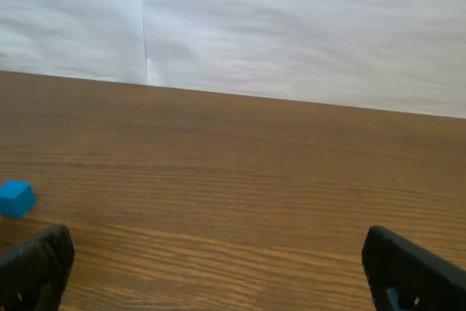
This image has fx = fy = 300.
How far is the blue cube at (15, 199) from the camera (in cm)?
33.2
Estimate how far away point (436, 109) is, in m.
0.59
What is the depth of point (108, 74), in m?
0.65
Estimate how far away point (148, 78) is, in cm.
64.4
